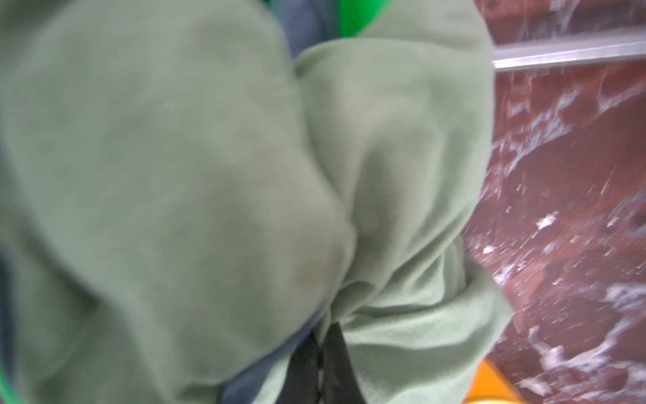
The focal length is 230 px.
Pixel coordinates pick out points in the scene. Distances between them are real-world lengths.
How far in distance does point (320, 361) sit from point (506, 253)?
0.688 feet

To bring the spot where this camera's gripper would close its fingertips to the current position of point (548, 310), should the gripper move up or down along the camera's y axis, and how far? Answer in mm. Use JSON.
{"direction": "down", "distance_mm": 44}

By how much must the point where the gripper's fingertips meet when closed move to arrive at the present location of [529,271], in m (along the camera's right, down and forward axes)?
(0.186, 0.009, 0.108)

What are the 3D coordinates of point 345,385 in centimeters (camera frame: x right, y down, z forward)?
(0.6, 4.6, 6.1)

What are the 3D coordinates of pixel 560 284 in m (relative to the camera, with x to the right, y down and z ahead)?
(0.214, 0.070, 0.203)

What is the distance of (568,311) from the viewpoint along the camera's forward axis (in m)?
0.207

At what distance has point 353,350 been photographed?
114mm

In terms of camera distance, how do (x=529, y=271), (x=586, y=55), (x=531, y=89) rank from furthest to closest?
(x=529, y=271) > (x=531, y=89) > (x=586, y=55)

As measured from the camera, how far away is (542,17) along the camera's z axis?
0.548 feet

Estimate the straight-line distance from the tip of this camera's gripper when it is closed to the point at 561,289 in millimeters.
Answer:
243

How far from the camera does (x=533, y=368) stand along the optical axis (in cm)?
22.0

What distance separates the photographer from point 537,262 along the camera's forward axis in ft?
0.659

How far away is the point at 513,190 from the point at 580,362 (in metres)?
0.176

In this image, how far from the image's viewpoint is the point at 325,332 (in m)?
0.082

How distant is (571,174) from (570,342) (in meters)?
0.150

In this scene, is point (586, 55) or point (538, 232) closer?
point (586, 55)

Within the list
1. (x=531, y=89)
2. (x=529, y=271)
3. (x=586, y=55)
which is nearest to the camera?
(x=586, y=55)

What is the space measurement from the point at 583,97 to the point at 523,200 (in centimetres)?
8.3

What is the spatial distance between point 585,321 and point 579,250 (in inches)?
2.60

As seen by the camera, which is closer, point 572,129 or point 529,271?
point 572,129

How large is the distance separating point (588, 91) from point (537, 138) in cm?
4.6

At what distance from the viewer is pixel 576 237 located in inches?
7.65

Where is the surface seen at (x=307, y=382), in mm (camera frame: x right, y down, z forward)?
(-4, 47, 62)

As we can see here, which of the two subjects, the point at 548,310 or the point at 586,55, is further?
the point at 548,310

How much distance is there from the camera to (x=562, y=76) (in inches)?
6.82

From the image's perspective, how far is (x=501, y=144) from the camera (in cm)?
18.5
